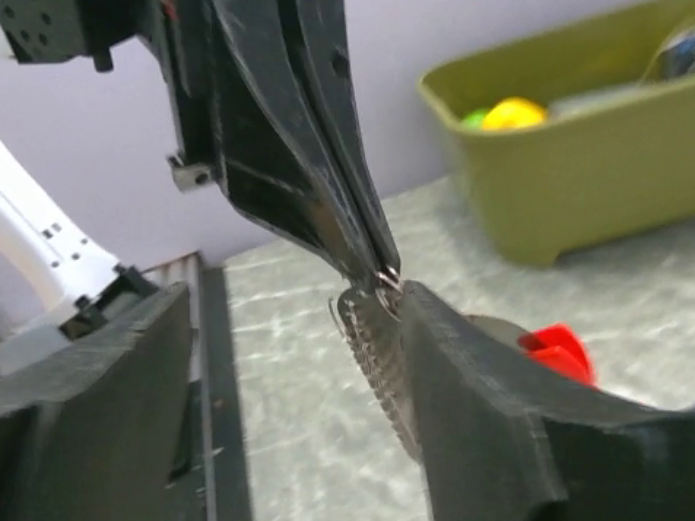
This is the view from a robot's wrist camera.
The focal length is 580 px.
(1) By what amount is the point at [682, 9] deeper than the point at [142, 418] in m?
Solution: 0.600 metres
(2) Where along the depth axis is the point at [171, 232], counting from the camera in m?
Solution: 0.809 metres
(3) What's the range from the camera to the point at [35, 260] in m?
Solution: 0.468 metres
(4) Along the viewing direction, how far away is the point at [189, 416] in m?
Solution: 0.567 metres
(5) How far away from the viewer does the point at [37, 28] sit in m?
Solution: 0.296 metres
